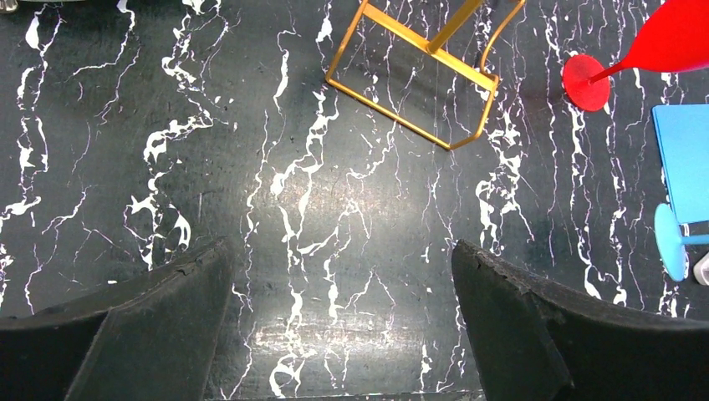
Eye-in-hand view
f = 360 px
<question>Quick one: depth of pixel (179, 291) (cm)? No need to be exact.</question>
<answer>10 cm</answer>
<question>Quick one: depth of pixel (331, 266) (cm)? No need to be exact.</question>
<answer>33 cm</answer>
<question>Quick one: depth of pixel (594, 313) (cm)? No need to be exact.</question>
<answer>7 cm</answer>
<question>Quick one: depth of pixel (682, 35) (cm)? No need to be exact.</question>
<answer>33 cm</answer>
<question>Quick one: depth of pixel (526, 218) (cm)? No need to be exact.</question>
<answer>40 cm</answer>
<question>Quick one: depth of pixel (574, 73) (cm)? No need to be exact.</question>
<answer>45 cm</answer>
